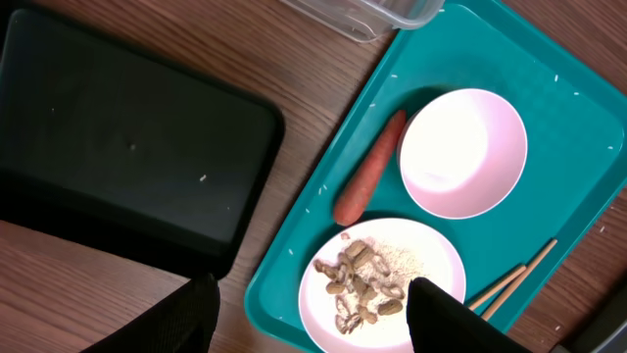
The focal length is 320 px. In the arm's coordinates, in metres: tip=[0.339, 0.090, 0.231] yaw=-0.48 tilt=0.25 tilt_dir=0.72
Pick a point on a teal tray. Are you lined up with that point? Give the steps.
Teal tray: at (480, 49)
Going straight down, the gripper lands at: (292, 158)
Gap right in the image ≈ 0.185 m
Gap up in the image ≈ 0.110 m
Image right, in the arm's axes = (cos(yaw), sin(yaw)) = (cos(-0.48), sin(-0.48)) = (0.887, -0.462)
Image up, in the arm's axes = (-sin(yaw), cos(yaw)) = (0.462, 0.887)
Move = gap right × image right + gap up × image up = 0.185 × (0.887, -0.462) + 0.110 × (0.462, 0.887) = (0.215, 0.012) m
New position = tip + move = (0.339, 0.090) + (0.215, 0.012) = (0.554, 0.102) m
Length of the move = √(0.215² + 0.012²) = 0.215 m
Lined up (within 0.02 m)? 0.215 ≥ 0.02, so no
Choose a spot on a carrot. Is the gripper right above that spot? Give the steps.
Carrot: at (354, 200)
Going straight down, the gripper lands at: (292, 158)
Gap right in the image ≈ 0.059 m
Gap up in the image ≈ -0.037 m
Image right, in the arm's axes = (cos(yaw), sin(yaw)) = (cos(-0.48), sin(-0.48)) = (0.887, -0.462)
Image up, in the arm's axes = (-sin(yaw), cos(yaw)) = (0.462, 0.887)
Move = gap right × image right + gap up × image up = 0.059 × (0.887, -0.462) + (-0.037) × (0.462, 0.887) = (0.035, -0.060) m
New position = tip + move = (0.339, 0.090) + (0.035, -0.060) = (0.374, 0.030) m
Length of the move = √(0.035² + (-0.060)²) = 0.069 m
Lined up (within 0.02 m)? 0.069 ≥ 0.02, so no
